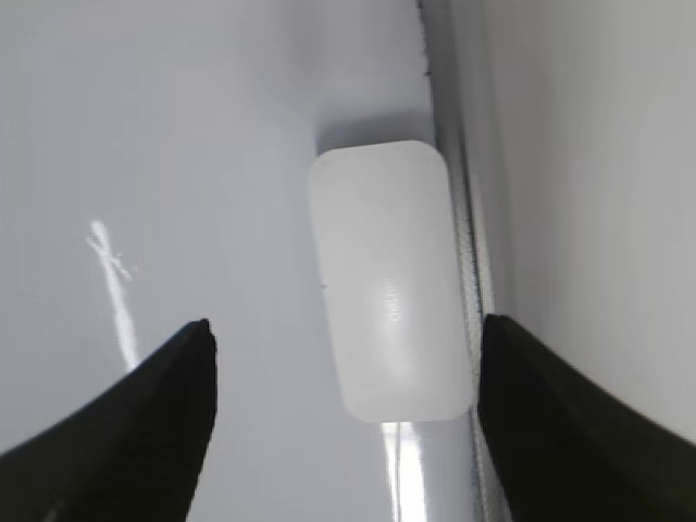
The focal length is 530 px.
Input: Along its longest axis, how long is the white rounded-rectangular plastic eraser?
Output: Approximately 131 millimeters
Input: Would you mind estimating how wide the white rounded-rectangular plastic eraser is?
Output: Approximately 64 millimeters
